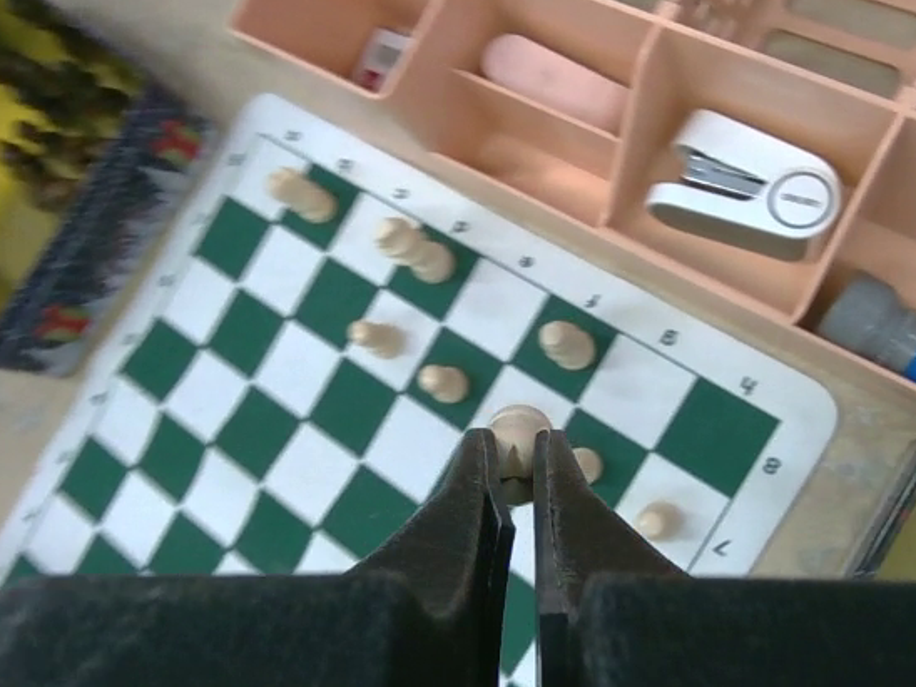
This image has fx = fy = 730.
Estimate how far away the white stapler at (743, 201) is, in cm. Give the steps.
True size ~ 4.0 cm
Edge pixels: (727, 243), (770, 136)
Size in pixels = sqrt((770 - 727)**2 + (243 - 136)**2) = 115 px
Distance from the camera = focal length * true size / size in pixels = 730 * 4.0 / 115 = 25.4 cm
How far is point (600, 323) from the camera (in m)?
0.313
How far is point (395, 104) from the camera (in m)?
0.266
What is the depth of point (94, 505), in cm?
37.8
